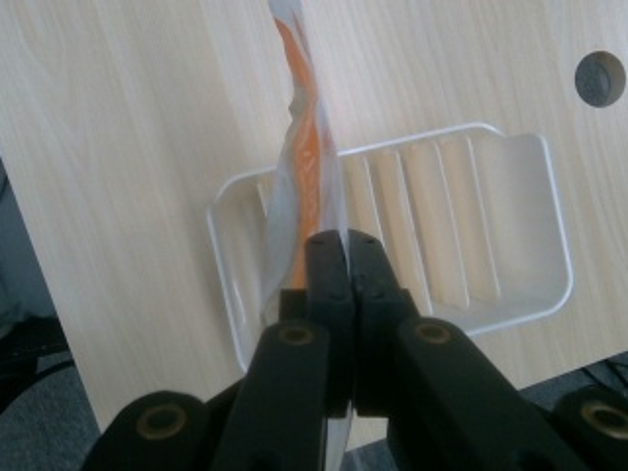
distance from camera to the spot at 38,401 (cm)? Somewhere near 95.3cm.
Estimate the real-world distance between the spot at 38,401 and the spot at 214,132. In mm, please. Just about 940mm.
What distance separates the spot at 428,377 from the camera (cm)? Approximately 6.1cm.
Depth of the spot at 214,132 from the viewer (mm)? Roughly 352mm from the viewpoint.
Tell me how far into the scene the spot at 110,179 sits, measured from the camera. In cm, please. Maybe 34.3cm.
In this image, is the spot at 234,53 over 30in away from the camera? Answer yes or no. no
